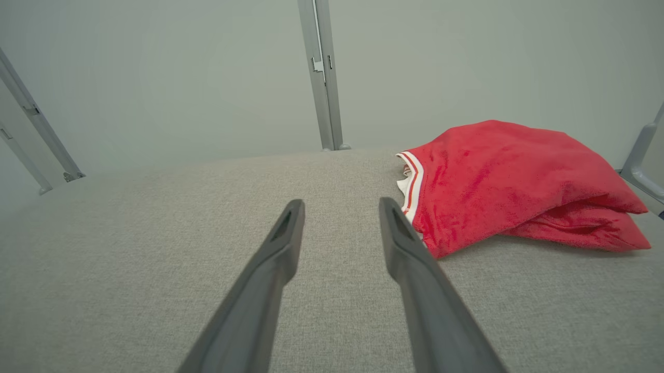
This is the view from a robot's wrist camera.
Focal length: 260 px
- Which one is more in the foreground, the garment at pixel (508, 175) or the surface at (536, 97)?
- The garment at pixel (508, 175) sits closer.
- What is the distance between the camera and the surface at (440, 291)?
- Around 71 mm.
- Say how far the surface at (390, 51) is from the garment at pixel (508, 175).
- About 536 mm apart.
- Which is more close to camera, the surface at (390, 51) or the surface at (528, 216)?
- The surface at (528, 216) is closer.
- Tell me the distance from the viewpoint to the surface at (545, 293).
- 201 mm or so.
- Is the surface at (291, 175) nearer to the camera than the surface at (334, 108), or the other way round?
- The surface at (291, 175) is closer to the camera.
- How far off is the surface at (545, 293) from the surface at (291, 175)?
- It comes to 329 mm.
